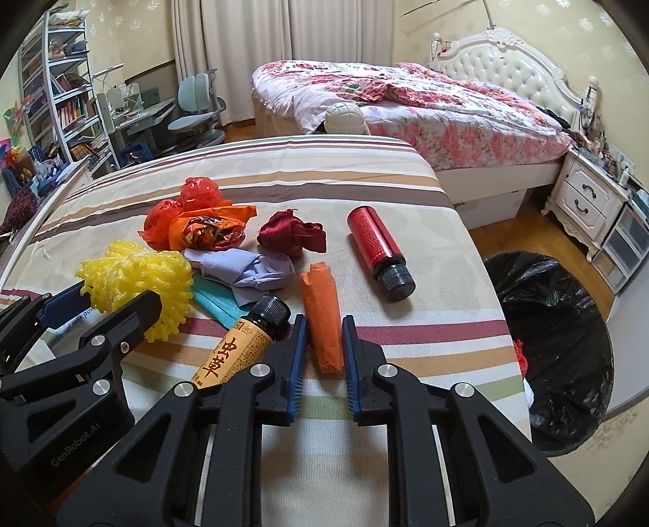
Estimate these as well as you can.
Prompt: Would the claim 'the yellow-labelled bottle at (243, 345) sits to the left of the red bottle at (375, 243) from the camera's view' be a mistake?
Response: no

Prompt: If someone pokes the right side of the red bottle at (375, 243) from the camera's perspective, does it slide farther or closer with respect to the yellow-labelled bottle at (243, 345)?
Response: closer

